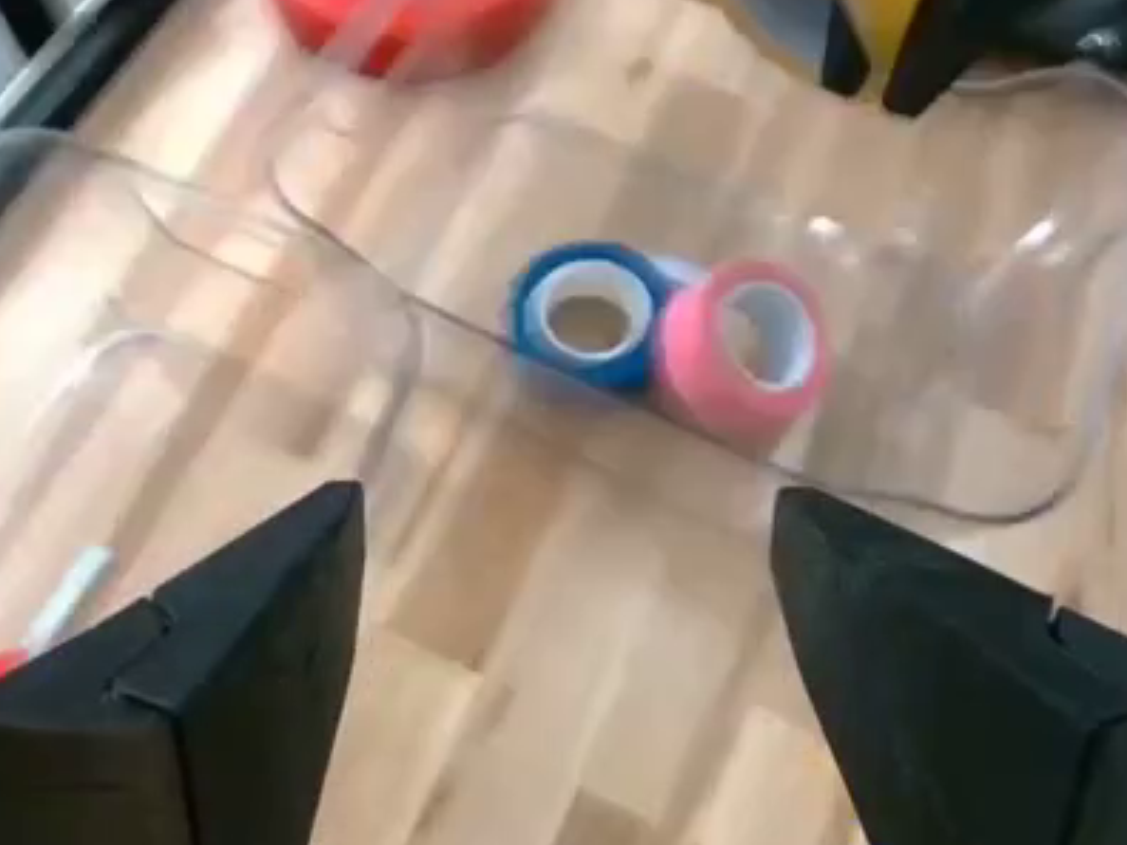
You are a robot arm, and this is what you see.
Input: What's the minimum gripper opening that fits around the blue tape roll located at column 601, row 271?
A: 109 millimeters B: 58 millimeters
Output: B
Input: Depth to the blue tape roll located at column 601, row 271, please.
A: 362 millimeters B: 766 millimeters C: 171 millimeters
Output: A
